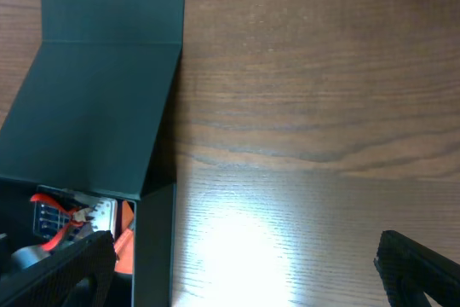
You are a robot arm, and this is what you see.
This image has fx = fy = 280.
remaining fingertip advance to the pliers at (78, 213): 0.21 m
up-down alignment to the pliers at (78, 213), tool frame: Down: 0.14 m
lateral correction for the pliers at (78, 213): Left
